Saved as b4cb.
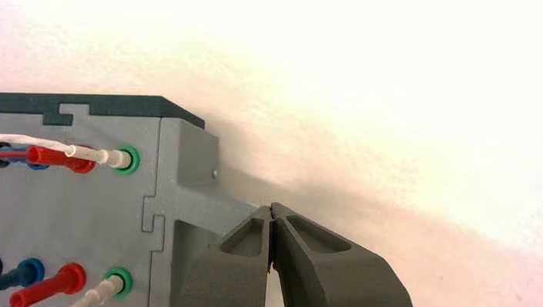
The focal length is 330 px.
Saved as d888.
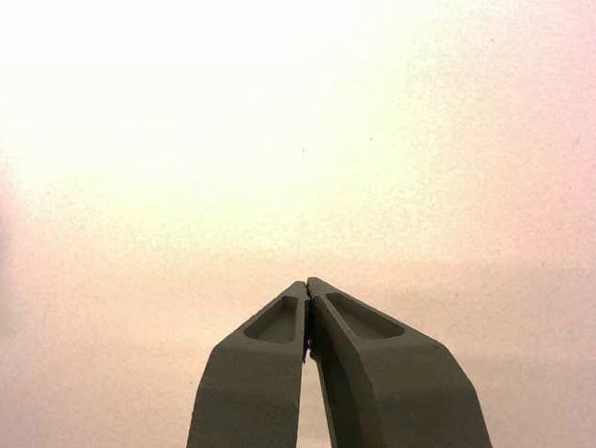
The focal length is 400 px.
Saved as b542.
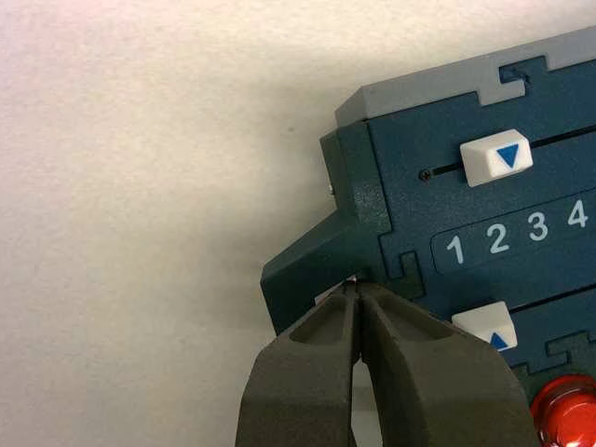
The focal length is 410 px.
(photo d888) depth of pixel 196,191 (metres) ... 0.320
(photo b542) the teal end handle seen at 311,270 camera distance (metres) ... 0.143
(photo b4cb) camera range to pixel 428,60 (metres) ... 0.225
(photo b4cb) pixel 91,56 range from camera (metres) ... 0.246
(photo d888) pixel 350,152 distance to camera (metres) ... 0.316
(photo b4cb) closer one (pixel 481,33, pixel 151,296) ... pixel 151,296
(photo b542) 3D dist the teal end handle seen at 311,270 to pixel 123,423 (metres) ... 0.158
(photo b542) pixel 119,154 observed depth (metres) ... 0.206
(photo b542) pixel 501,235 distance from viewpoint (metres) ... 0.139
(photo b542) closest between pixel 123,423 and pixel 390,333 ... pixel 390,333
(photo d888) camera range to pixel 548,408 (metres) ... 0.257
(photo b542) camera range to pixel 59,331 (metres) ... 0.218
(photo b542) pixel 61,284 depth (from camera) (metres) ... 0.215
